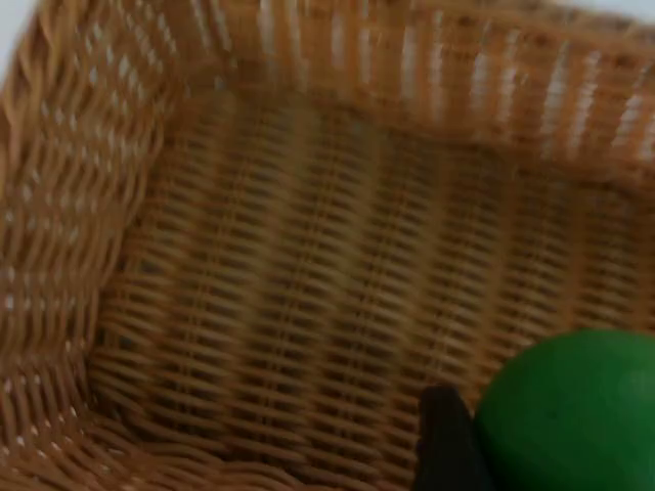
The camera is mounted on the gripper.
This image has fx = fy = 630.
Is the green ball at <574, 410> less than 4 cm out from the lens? no
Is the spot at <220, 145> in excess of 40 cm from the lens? no
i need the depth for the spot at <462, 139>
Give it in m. 0.228 m or so.
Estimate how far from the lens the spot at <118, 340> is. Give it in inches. I'd say 7.8 in.
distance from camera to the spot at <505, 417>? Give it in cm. About 10.3 cm.
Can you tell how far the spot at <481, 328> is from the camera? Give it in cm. About 20.6 cm.
